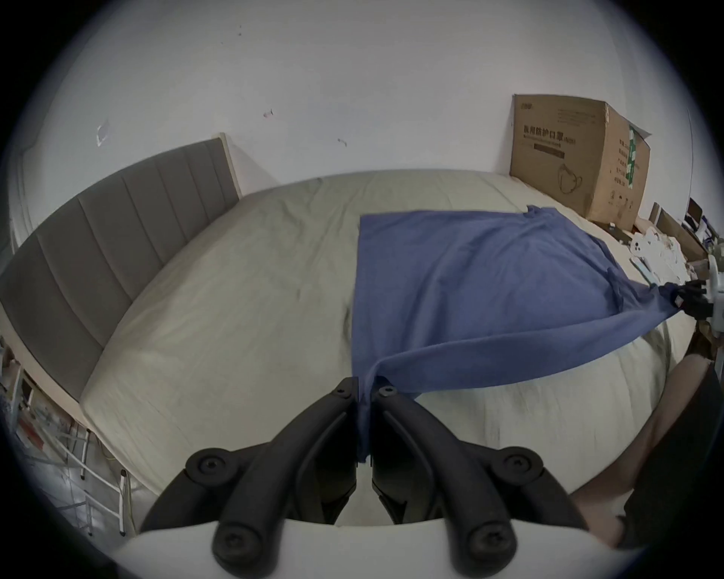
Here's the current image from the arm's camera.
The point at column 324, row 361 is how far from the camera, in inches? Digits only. 8.8
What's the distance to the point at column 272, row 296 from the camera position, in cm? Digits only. 31.3
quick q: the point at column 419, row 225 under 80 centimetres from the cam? Yes.
